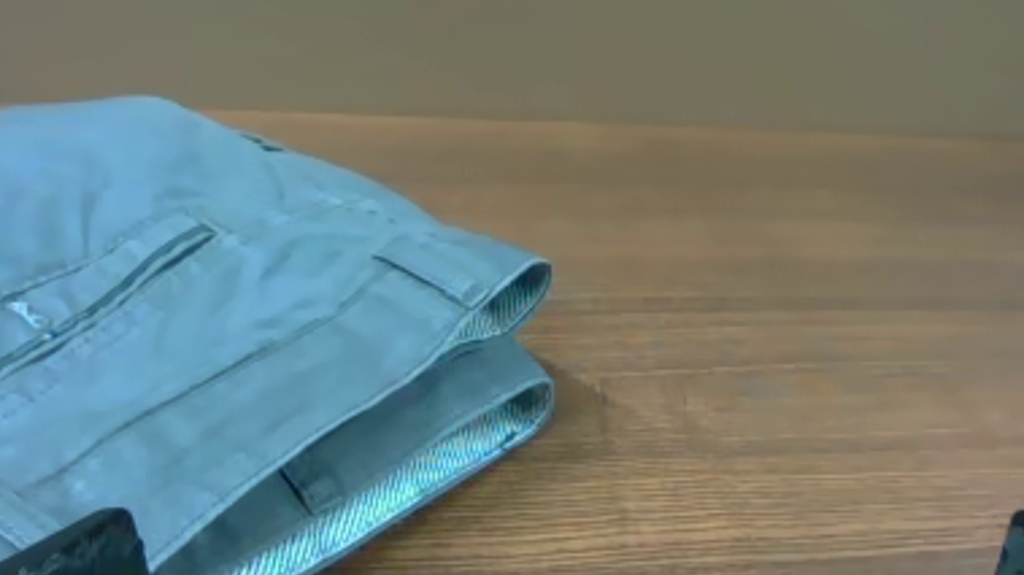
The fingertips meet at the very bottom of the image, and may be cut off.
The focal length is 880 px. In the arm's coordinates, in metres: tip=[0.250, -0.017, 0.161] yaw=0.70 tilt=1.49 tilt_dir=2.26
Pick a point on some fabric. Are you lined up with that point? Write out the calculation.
Fabric: at (77, 309)
Going straight down, the gripper lands: below the picture
Gap right in the picture ~ -0.156 m
Gap up in the picture ~ 0.173 m
Picture right, in the arm's axes = (cos(yaw), sin(yaw)) = (cos(0.70), sin(0.70)) = (0.765, 0.644)
Picture up, in the arm's axes = (-sin(yaw), cos(yaw)) = (-0.644, 0.765)
Move = gap right * picture right + gap up * picture up = -0.156 * (0.765, 0.644) + 0.173 * (-0.644, 0.765) = (-0.231, 0.032) m
New position = tip + move = (0.250, -0.017) + (-0.231, 0.032) = (0.019, 0.015) m
Distance to move = sqrt((-0.231)**2 + 0.032**2) = 0.233 m
Lined up (within 0.02 m)? 0.233 >= 0.02, so no
